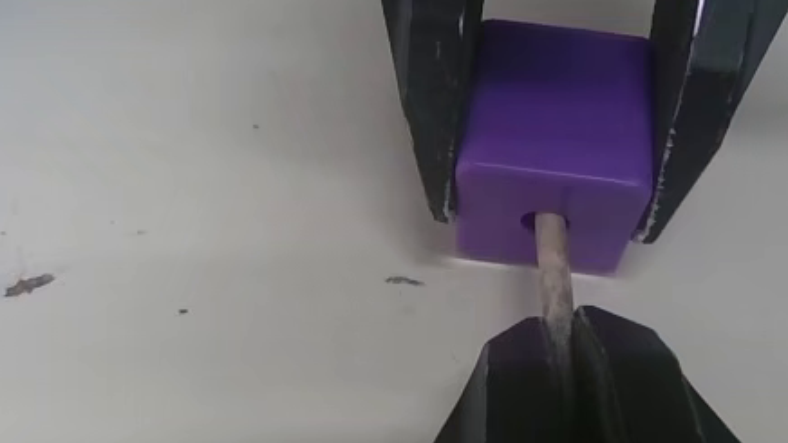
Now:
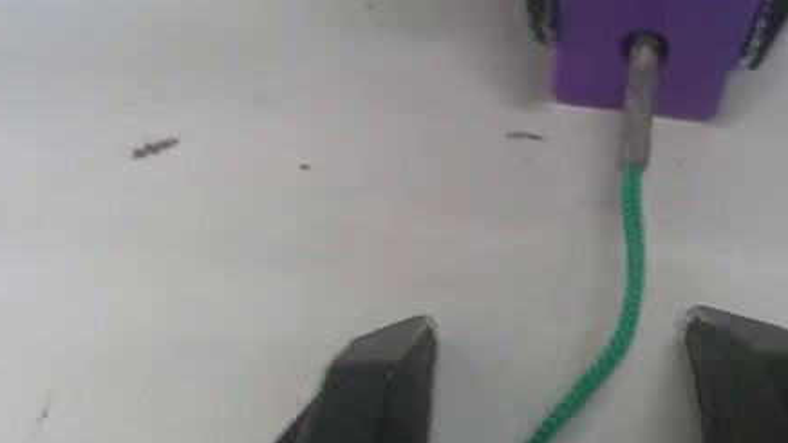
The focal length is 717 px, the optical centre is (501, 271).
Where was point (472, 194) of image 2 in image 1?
[355, 346]
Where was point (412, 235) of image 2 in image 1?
[294, 392]
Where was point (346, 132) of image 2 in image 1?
[230, 274]
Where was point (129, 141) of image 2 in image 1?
[0, 278]
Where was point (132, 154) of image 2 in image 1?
[4, 293]
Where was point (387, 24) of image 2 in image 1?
[277, 150]
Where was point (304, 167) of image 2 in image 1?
[186, 312]
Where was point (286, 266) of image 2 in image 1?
[165, 425]
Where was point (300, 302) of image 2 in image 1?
out of view
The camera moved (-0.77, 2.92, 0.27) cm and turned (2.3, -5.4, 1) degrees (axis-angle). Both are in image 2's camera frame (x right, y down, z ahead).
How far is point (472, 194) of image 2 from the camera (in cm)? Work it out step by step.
Same point in image 1: (355, 346)
Lens distortion: small
Corrected for the turn = (355, 346) rotated by (-2.3, 5.4, -1) degrees = (425, 376)
Parallax in y = 376 - 194 = 182 px
Pixels from centre = 376 - 271 = 105 px
Depth = (focal length * move down - pixels from centre * move ahead) / parallax = (717 * 2.92 - 105 * 0.27) / 182 = (2093.64 - 28.35) / 182 = 2065.29 / 182 = 11.3 cm
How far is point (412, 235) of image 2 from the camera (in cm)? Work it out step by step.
Same point in image 1: (294, 392)
Lens distortion: small
Corrected for the turn = (294, 392) rotated by (-2.3, 5.4, -1) degrees = (367, 422)
Parallax in y = 422 - 235 = 187 px
Pixels from centre = 422 - 271 = 151 px
Depth = (focal length * move down - pixels from centre * move ahead) / parallax = (717 * 2.92 - 151 * 0.27) / 187 = (2093.64 - 40.77) / 187 = 2052.87 / 187 = 11.0 cm
